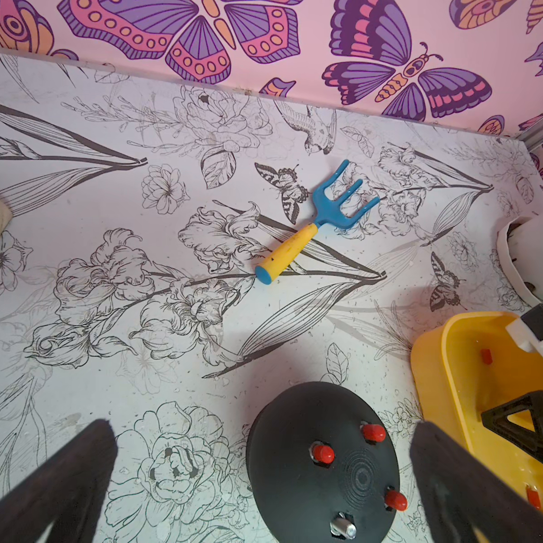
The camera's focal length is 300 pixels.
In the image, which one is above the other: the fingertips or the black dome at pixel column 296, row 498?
The fingertips
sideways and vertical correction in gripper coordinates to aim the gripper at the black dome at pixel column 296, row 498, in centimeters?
Right by 2.1 cm; down by 12.7 cm
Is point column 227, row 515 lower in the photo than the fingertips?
Yes
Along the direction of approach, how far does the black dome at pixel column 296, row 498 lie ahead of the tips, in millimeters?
50 mm
